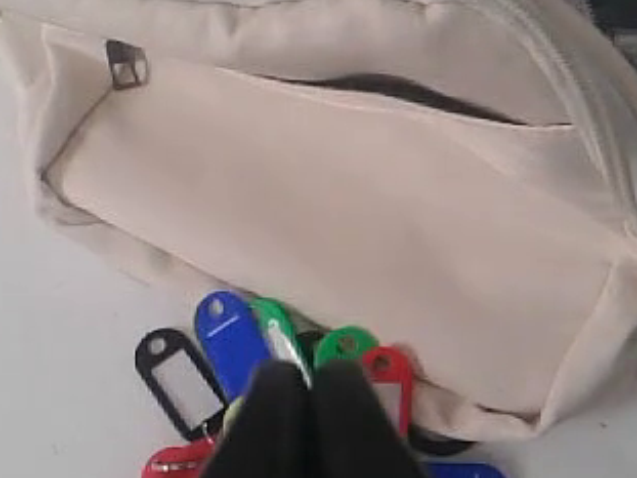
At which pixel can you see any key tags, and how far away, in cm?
(x=236, y=339), 36 centimeters

